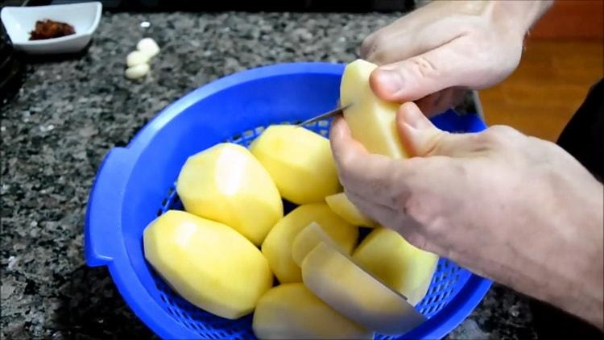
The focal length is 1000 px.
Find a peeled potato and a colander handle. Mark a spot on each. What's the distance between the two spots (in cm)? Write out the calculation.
Peeled potato: pixel (207, 263), depth ≈ 67.7 cm
Colander handle: pixel (106, 208), depth ≈ 67.9 cm
Difference in the image plane ≈ 7.8 cm
Depth difference = 67.9 - 67.7 = 0.2 cm
Distance = √(difference in the image plane² + depth difference²) = √(7.8² + 0.2²) = 7.8 cm
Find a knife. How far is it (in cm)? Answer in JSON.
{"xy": [324, 115], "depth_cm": 68.5}
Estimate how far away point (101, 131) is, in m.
0.841
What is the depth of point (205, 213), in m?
0.726
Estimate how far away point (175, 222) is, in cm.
69.6
